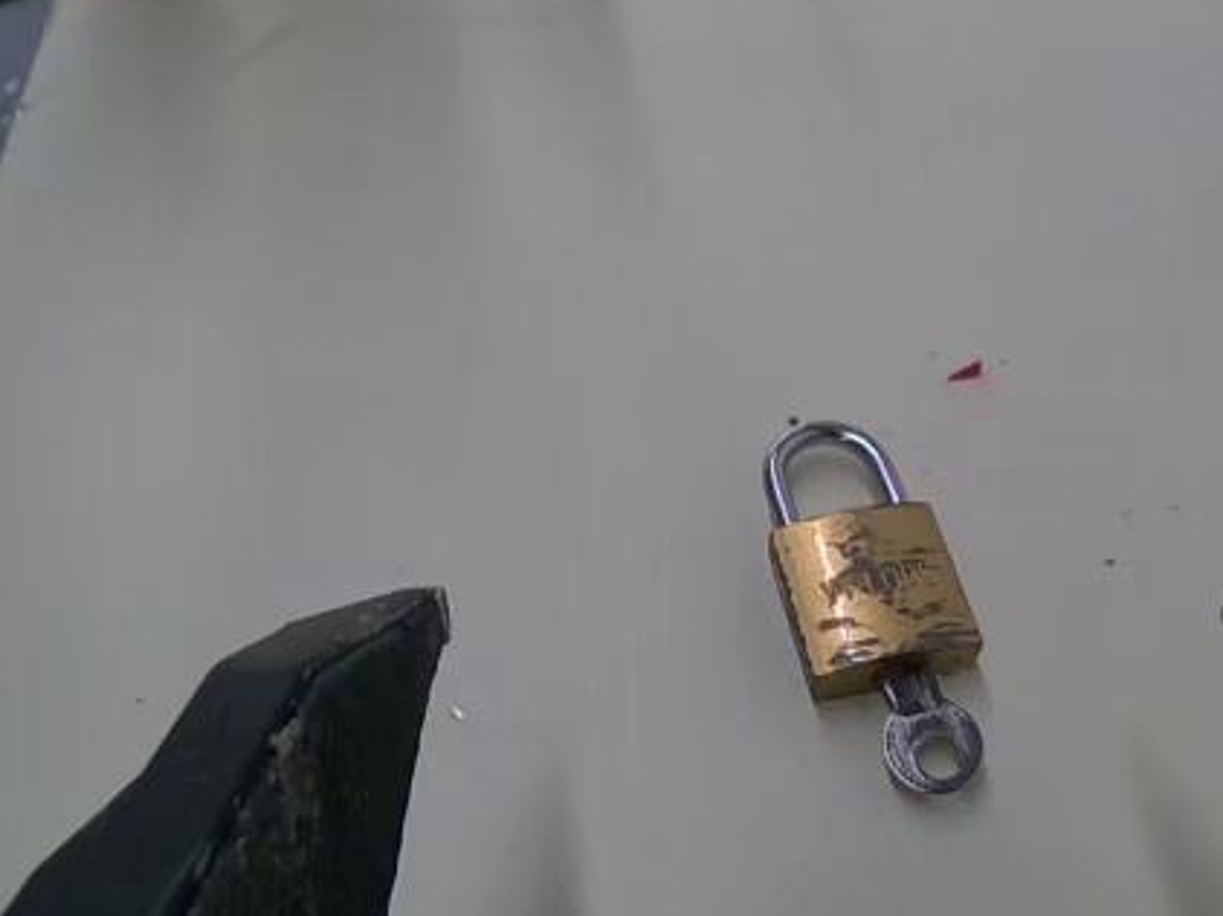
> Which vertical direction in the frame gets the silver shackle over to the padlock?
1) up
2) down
2)
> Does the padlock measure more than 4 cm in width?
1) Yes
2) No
2)
